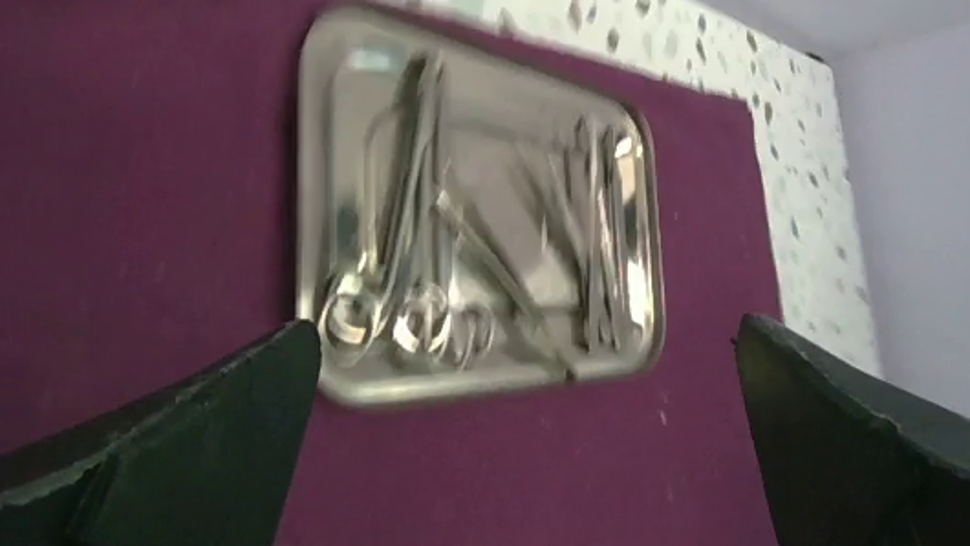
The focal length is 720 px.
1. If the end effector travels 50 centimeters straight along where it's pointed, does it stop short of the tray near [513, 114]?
no
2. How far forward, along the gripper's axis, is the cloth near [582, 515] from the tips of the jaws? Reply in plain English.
Moving straight along its axis, the tool tip reaches the level of the cloth after 4.5 centimeters.
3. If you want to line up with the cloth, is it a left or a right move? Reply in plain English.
The side of the gripper that the cloth is on is the right.
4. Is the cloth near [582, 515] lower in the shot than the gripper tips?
Yes.
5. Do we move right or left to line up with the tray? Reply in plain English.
To bring the tool in line with the tray, nudge it left.
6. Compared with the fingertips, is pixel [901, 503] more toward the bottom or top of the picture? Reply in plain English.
Pixel [901, 503] is closer to the bottom edge than the fingertips.
